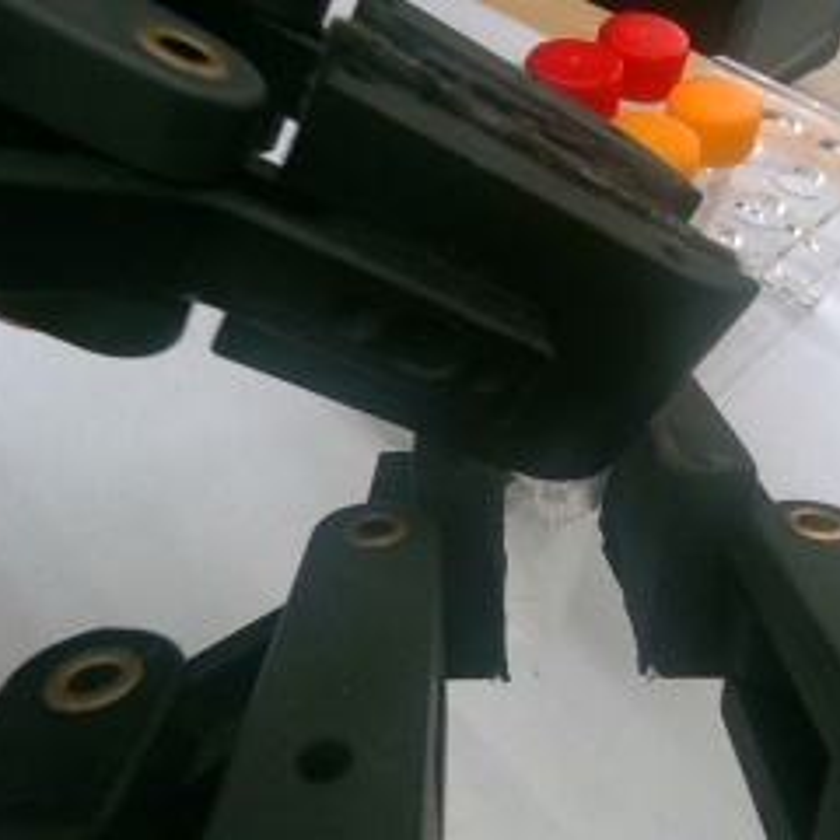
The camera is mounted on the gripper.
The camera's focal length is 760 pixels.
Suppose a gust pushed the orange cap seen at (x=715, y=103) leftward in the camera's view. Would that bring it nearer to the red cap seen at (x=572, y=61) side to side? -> Yes
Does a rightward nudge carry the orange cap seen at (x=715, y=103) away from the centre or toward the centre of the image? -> Away from the centre
